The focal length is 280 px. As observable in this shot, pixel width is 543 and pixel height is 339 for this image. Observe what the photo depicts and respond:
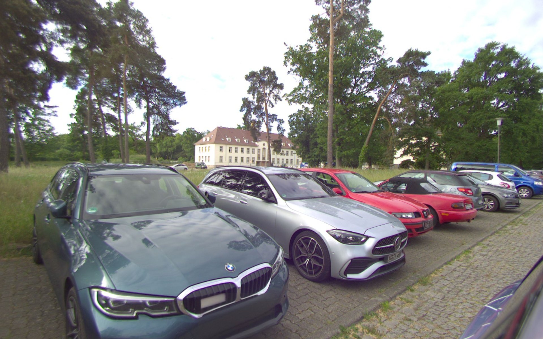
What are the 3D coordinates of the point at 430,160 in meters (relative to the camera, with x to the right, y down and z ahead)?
(31.59, -1.02, 54.59)

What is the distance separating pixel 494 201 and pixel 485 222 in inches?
129

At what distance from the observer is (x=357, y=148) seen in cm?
4788

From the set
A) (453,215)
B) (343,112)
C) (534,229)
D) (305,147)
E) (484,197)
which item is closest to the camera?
(453,215)

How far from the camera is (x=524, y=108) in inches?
2306

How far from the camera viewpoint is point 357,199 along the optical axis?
5.05m

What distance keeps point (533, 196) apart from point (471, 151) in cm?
4919

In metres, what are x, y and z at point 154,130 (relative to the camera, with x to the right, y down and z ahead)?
(-18.90, -5.77, 46.68)

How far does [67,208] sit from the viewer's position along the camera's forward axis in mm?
2740

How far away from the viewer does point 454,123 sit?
61.0m

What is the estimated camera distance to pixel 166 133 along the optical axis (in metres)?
47.3

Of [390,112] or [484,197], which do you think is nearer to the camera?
[484,197]

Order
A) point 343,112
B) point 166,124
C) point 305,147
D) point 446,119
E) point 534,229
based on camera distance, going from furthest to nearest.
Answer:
1. point 305,147
2. point 446,119
3. point 343,112
4. point 166,124
5. point 534,229

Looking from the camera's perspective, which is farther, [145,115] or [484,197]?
[145,115]

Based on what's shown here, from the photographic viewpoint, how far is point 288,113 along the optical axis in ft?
257

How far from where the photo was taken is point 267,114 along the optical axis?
2312 inches

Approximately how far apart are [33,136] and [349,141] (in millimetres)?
84899

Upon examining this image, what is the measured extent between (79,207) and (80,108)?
50012 millimetres

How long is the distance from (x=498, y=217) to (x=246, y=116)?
2083 inches

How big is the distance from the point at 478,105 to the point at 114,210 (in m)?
76.2

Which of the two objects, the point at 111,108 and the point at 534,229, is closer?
the point at 534,229

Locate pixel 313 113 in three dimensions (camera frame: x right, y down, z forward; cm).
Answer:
(1271, -1422, 7890)

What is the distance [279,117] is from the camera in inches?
2332
